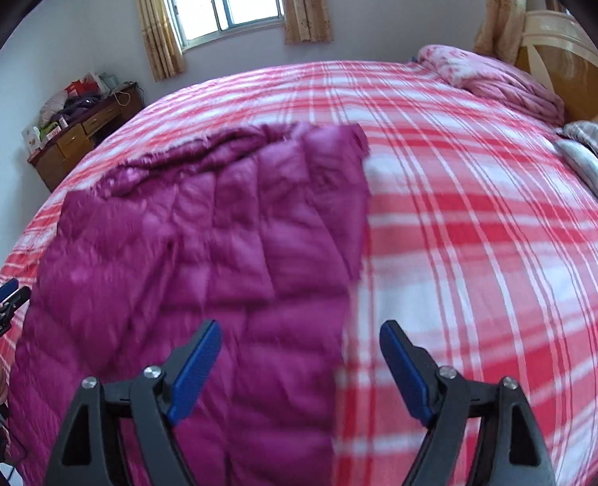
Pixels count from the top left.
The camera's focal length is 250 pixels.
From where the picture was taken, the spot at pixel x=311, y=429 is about 10 cm away.
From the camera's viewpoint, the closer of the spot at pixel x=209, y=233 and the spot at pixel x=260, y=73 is the spot at pixel x=209, y=233.
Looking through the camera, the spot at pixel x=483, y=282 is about 14 cm away.
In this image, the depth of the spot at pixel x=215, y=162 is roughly 25 cm.
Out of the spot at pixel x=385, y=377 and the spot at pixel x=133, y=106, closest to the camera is the spot at pixel x=385, y=377.
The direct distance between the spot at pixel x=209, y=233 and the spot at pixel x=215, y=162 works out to 10 cm.
